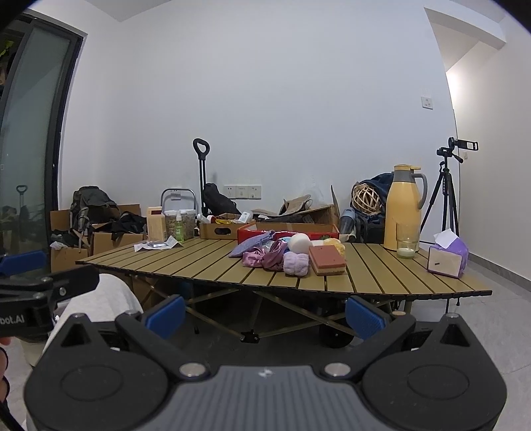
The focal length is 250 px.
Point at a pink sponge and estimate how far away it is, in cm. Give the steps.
Pixel: (295, 264)
Edges: (283, 262), (308, 265)
Apparent size = √((308 − 283)² + (265 − 262)²) = 25 px
Actual size ≈ 5.5 cm
Depth = focal length × actual size / apparent size = 250 × 5.5 / 25 = 55.0 cm
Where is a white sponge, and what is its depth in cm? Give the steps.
Pixel: (299, 244)
Edges: (289, 240), (309, 246)
Apparent size = √((309 − 289)² + (246 − 240)²) = 21 px
Actual size ≈ 5.4 cm
Depth = focal length × actual size / apparent size = 250 × 5.4 / 21 = 64.3 cm
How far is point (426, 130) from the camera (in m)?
1.273
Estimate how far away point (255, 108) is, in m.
1.480
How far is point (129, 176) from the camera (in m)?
1.728
